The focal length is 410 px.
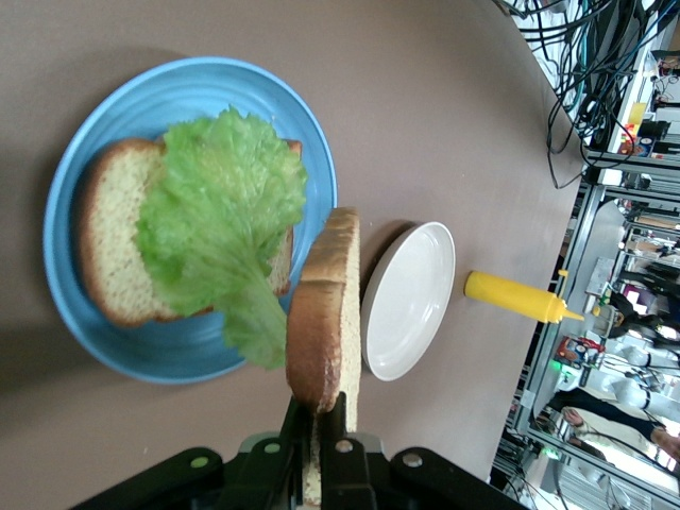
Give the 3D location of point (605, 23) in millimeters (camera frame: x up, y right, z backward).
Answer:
(518, 575, -898)

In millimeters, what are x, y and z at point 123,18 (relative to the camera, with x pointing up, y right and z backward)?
(123, -112, -208)

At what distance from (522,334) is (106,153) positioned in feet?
4.304

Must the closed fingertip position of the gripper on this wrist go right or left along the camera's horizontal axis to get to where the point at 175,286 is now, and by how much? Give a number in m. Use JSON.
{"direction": "left", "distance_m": 0.080}

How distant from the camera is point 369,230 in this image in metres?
0.437

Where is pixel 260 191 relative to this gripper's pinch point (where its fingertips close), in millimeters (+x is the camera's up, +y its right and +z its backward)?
(99, -35, -59)

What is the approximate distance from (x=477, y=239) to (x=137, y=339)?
583 millimetres

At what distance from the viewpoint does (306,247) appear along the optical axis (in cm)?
33.6

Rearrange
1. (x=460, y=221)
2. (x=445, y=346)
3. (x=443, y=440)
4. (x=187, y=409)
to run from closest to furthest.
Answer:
(x=187, y=409), (x=460, y=221), (x=445, y=346), (x=443, y=440)

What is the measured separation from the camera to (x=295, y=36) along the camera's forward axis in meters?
0.296

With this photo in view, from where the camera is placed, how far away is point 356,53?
34.9 centimetres

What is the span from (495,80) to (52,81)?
21.99 inches

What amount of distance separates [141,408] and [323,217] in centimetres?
19.0

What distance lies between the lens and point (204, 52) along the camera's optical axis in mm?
246

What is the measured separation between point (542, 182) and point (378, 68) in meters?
0.716

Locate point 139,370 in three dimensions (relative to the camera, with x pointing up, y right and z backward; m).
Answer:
(-0.067, -0.123, -0.247)

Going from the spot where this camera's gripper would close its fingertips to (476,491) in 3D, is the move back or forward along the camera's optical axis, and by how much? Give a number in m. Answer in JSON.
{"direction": "back", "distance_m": 0.068}

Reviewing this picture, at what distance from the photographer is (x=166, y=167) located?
21.6cm

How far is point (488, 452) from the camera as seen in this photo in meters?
1.347

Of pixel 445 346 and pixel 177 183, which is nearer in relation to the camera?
pixel 177 183

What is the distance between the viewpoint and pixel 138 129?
220mm

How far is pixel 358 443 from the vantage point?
120mm

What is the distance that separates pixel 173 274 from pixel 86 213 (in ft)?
0.168

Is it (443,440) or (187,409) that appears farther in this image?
(443,440)

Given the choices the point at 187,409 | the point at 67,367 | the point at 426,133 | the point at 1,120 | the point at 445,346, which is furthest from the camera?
the point at 445,346

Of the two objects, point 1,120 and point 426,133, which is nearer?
point 1,120

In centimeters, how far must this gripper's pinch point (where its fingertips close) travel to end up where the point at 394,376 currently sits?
38.3
